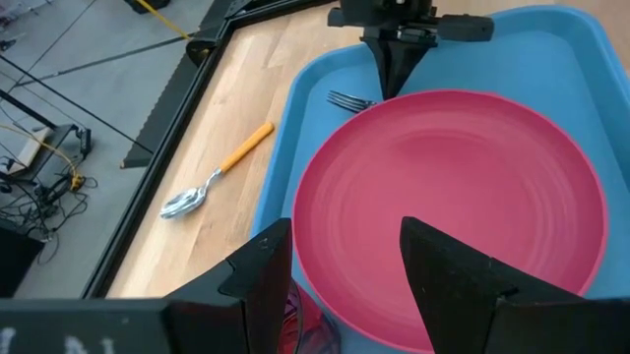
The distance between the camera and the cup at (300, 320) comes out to 18.7 cm.
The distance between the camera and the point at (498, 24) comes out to 38.3 cm.
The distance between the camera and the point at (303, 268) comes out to 28.1 cm.
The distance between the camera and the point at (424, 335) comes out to 22.8 cm.
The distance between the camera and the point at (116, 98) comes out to 281.2 cm.
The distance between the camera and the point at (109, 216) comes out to 194.4 cm.
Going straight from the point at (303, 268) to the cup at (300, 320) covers 9.3 cm.
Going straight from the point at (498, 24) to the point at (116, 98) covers 319.8 cm.
